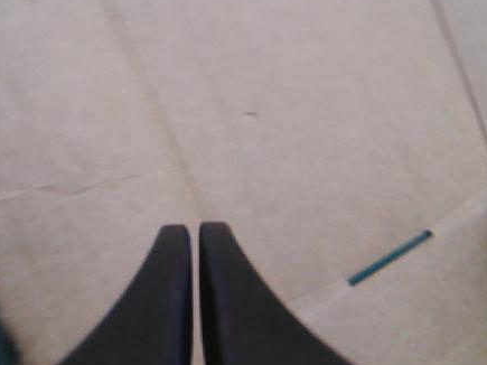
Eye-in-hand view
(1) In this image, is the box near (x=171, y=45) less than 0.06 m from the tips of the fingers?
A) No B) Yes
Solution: A
